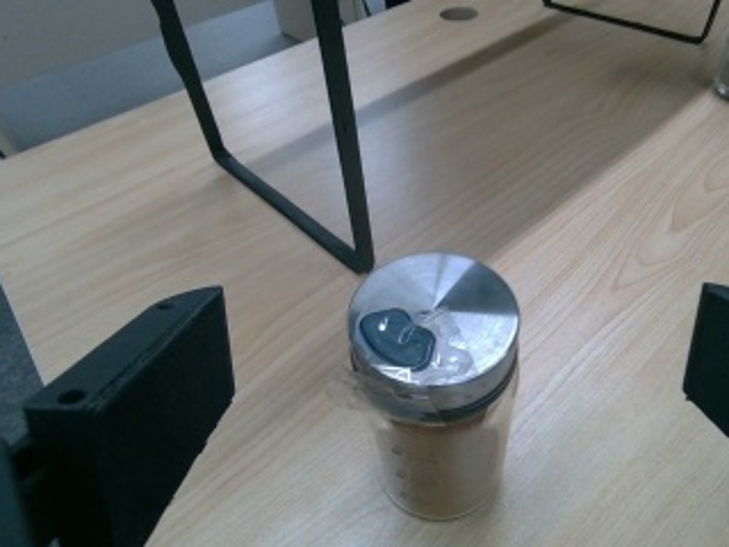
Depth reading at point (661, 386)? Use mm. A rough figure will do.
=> 280 mm
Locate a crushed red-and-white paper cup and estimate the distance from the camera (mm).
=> No crushed red-and-white paper cup in view, so I can't say.
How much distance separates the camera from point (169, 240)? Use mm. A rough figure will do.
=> 423 mm
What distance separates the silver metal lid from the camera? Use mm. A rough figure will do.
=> 162 mm
